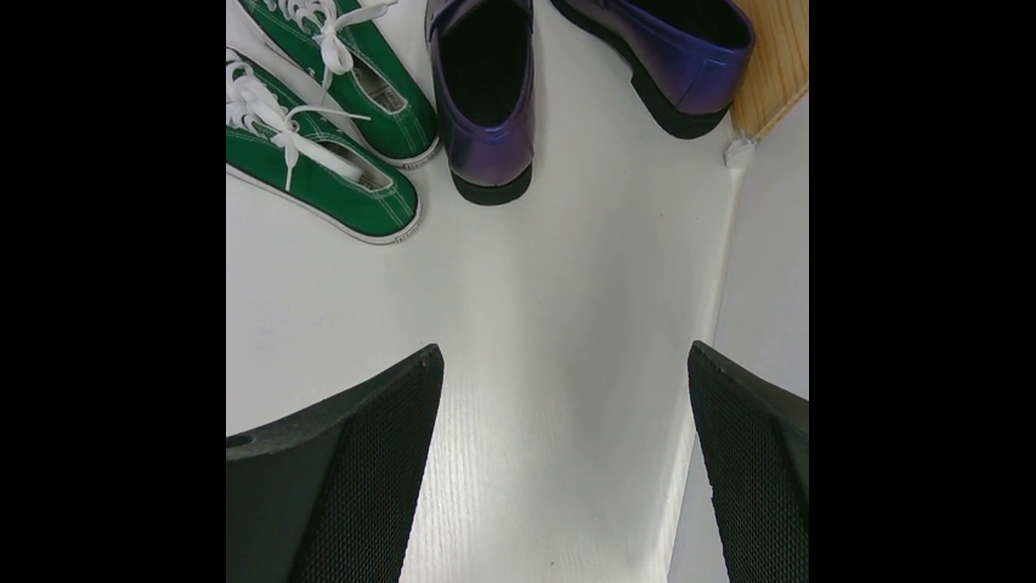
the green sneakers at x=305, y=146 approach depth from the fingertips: 228 mm
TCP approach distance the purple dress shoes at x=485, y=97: 273 mm
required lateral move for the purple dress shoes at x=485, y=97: Left
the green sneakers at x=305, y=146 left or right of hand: Left
